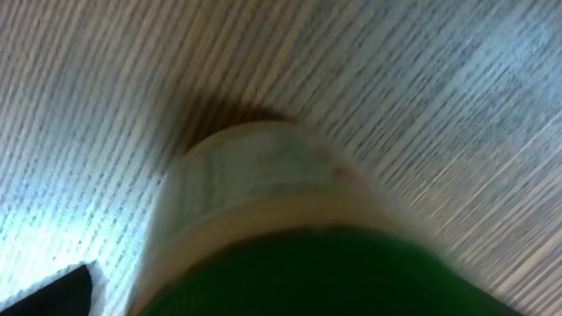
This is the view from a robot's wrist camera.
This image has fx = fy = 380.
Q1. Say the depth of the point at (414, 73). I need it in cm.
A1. Roughly 11.5 cm.

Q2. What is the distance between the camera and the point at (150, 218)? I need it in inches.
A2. 4.9 in from the camera.

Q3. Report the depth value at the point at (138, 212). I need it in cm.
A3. The point at (138, 212) sits about 12.5 cm away.

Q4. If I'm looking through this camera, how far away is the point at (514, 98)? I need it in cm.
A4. 12.2 cm, roughly.

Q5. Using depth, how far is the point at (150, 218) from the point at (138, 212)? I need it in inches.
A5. About 0.2 in.

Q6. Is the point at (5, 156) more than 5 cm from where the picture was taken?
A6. Yep.

